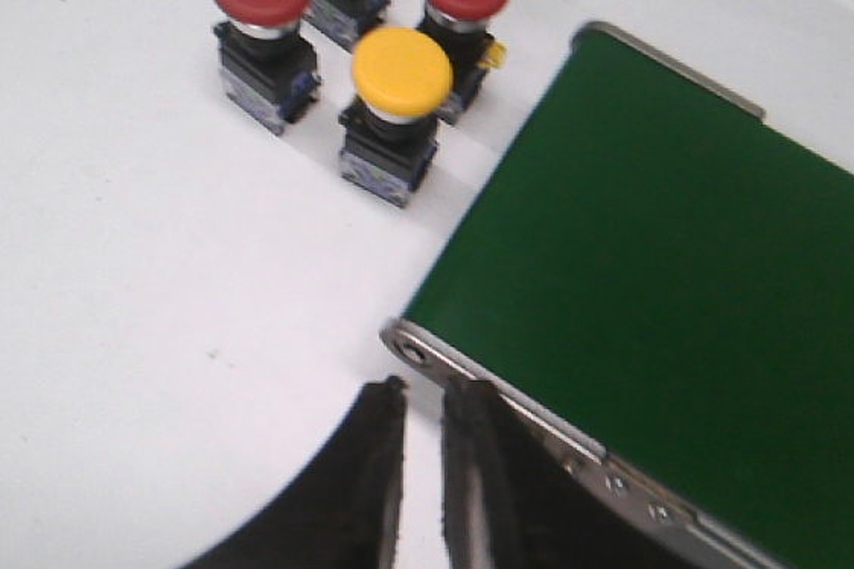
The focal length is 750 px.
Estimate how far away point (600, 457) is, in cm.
24.3
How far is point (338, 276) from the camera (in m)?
0.328
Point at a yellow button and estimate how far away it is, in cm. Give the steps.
Location: (402, 70)
Opposite edges: (352, 72), (451, 72)
Apparent size = 451 - 352 = 99 px
Actual size ≈ 3.7 cm
Depth = focal length × actual size / apparent size = 750 × 3.7 / 99 = 28.0 cm
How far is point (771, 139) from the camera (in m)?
0.303
